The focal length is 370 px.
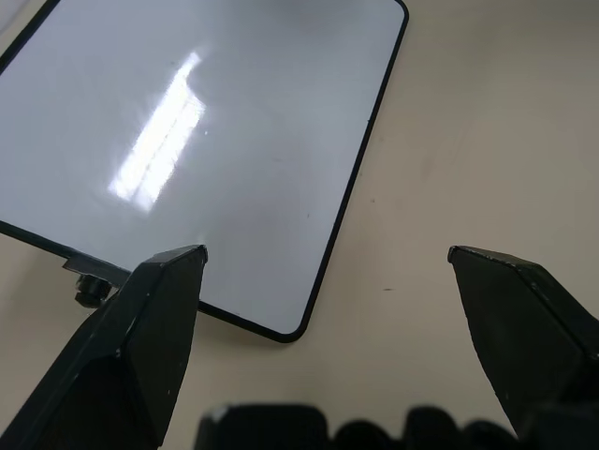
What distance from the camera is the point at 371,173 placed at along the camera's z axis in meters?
0.223

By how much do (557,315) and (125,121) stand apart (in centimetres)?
18.6

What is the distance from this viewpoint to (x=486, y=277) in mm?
85

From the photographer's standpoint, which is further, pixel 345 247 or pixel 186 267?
pixel 345 247

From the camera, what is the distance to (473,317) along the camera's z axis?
90 mm

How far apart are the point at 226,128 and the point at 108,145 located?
5.9 cm

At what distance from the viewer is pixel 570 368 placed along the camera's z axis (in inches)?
2.39

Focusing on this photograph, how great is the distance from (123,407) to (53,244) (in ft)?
0.400

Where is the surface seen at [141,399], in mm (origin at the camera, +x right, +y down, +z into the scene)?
(-27, 30, 63)

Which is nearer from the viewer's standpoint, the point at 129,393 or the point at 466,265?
the point at 129,393

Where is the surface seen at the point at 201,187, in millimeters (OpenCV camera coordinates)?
(-49, -20, 185)

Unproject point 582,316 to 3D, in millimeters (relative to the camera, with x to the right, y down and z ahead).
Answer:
(50, 16, 64)

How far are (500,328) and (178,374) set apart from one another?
0.231ft

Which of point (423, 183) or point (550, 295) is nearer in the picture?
point (550, 295)

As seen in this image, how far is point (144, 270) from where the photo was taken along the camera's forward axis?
2.91 inches

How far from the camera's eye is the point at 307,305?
0.617ft

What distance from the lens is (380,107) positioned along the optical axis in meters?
0.244

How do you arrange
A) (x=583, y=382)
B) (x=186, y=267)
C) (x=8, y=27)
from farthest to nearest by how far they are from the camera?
(x=8, y=27)
(x=186, y=267)
(x=583, y=382)

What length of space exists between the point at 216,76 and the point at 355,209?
10.8 cm

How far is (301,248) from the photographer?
0.197 m

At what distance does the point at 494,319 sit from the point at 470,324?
0.039 ft

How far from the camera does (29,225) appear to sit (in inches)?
6.06

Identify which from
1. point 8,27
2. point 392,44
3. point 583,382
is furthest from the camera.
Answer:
point 392,44
